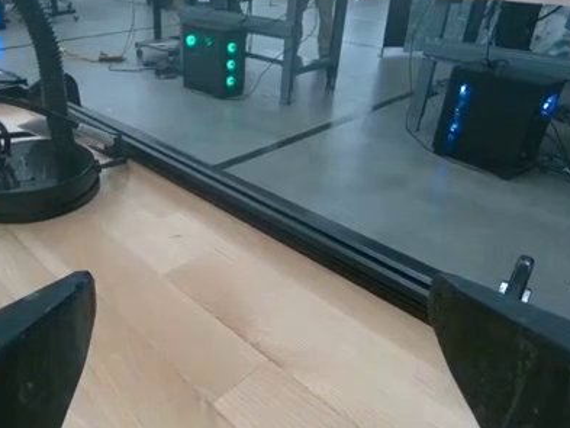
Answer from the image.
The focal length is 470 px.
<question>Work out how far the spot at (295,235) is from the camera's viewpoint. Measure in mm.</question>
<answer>399 mm</answer>
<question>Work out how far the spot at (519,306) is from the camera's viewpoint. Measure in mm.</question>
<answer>91 mm</answer>
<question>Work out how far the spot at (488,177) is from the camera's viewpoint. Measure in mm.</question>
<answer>2520 mm</answer>
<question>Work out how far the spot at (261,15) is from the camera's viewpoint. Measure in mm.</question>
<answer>3659 mm</answer>
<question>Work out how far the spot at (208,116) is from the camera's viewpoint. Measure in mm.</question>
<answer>3050 mm</answer>
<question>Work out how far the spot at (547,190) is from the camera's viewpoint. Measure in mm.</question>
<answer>2437 mm</answer>
